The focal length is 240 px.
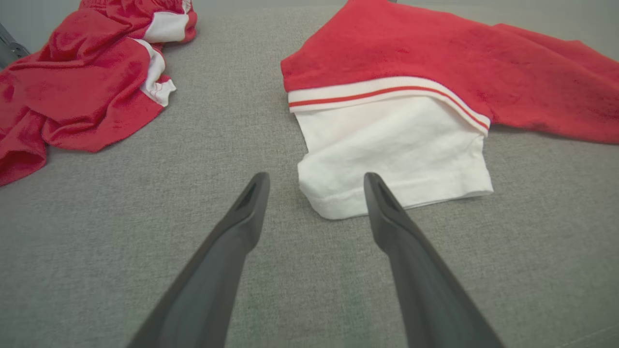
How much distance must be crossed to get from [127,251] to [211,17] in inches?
12.85

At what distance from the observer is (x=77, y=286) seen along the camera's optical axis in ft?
0.424

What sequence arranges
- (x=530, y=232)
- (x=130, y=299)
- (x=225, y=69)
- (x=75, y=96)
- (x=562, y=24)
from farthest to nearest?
(x=562, y=24), (x=225, y=69), (x=75, y=96), (x=530, y=232), (x=130, y=299)

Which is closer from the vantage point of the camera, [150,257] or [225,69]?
[150,257]

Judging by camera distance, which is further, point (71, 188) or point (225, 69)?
point (225, 69)

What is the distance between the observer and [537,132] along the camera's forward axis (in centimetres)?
19.8

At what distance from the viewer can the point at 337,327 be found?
5.09 inches

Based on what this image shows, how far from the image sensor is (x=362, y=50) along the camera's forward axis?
0.579ft

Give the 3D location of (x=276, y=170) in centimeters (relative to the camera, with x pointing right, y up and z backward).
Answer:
(-2.4, -0.3, -17.2)

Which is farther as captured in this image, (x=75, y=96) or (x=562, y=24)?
(x=562, y=24)

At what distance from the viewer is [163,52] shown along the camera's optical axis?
0.263 metres

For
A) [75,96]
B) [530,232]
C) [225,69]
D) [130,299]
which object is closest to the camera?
[130,299]

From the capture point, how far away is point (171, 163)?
0.570ft

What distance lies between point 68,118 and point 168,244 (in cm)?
13.7

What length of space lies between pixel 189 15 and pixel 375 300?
34.5 centimetres

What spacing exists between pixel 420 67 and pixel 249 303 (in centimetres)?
19.3

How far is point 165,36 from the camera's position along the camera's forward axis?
0.814ft

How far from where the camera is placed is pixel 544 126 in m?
0.191

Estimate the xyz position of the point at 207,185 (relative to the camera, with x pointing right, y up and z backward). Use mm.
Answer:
(-71, -14, -164)

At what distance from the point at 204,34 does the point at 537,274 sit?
15.58 inches

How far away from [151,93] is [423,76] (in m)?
0.223

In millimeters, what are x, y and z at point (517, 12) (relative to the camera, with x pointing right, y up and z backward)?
(360, 266, -385)

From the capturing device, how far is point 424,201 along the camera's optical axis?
0.527 feet
